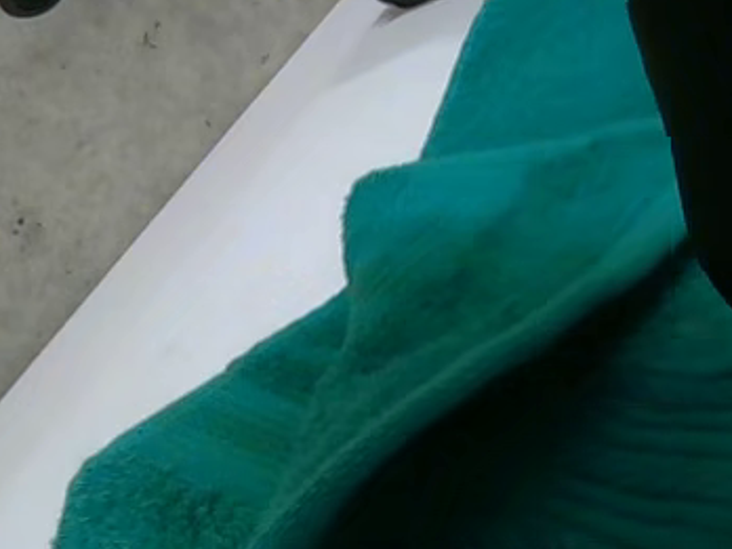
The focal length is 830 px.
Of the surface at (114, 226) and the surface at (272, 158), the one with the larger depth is the surface at (114, 226).
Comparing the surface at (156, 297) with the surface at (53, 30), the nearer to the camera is the surface at (156, 297).
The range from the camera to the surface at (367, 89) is 0.489 metres.
